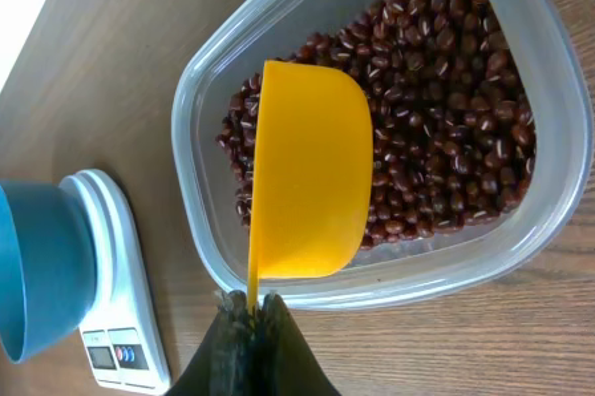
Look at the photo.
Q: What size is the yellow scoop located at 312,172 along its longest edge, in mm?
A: 56 mm.
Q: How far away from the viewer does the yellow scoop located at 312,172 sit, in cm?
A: 10.4 cm.
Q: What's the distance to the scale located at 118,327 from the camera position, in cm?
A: 40.1 cm.
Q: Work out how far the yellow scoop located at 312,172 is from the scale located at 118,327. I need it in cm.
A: 36.5 cm.
